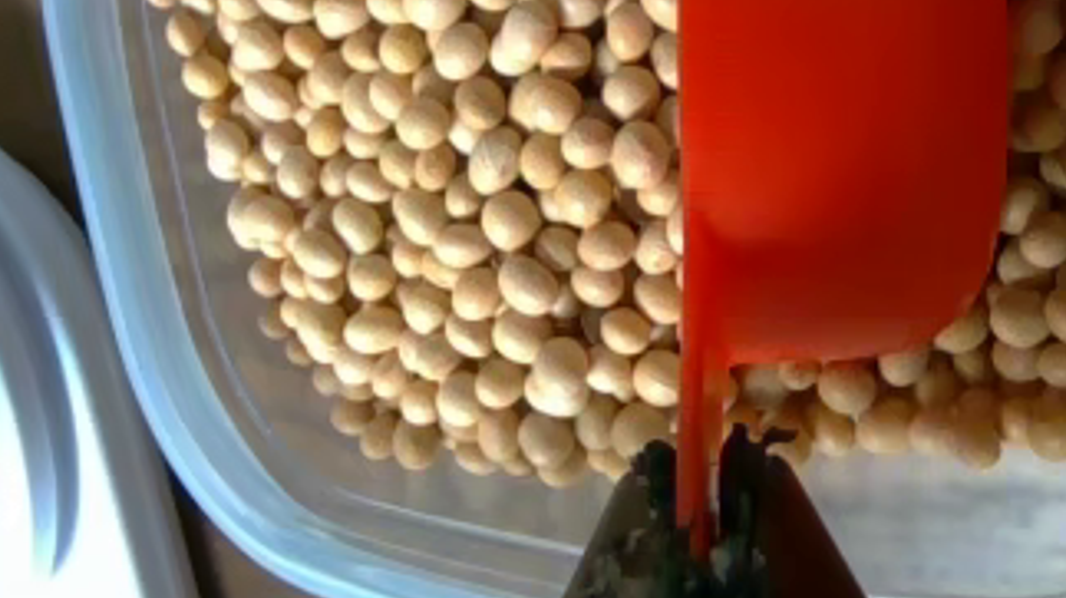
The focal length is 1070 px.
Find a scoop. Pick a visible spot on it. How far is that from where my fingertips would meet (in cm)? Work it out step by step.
Where the fingertips would meet: pixel (676, 559), depth ≈ 9.5 cm
Scoop: pixel (839, 8), depth ≈ 9.8 cm
Ahead = object depth - fingertip depth = 9.8 - 9.5 = 0.3 cm
Right of the fingertips ≈ 1.5 cm
Down from the fingertips ≈ -4.9 cm
Straight-line distance = √(ahead² + right² + down²) = √(0.3² + 1.5² + (-4.9)²) = 5.1 cm
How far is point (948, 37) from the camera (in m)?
0.10
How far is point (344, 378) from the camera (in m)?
0.15
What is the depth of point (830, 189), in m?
0.10
